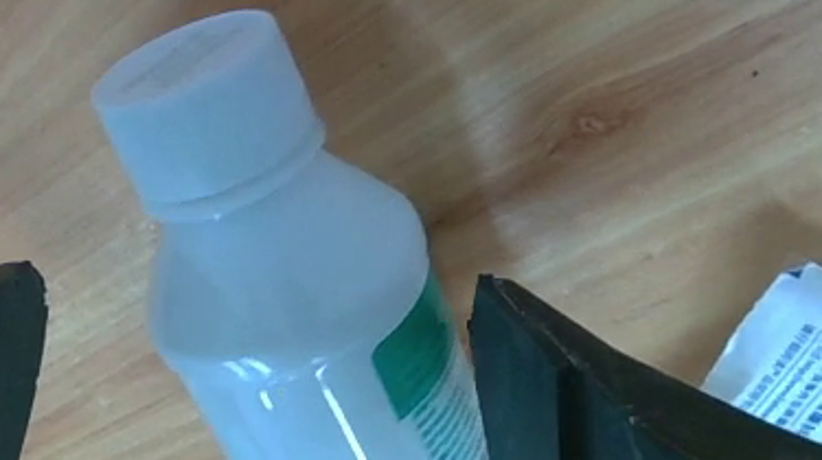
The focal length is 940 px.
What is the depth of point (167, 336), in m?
0.136
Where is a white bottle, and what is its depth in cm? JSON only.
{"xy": [303, 334], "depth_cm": 12.8}
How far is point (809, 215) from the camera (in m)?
0.147
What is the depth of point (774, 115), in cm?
14.0
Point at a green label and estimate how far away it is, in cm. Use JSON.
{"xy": [413, 353], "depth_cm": 13.5}
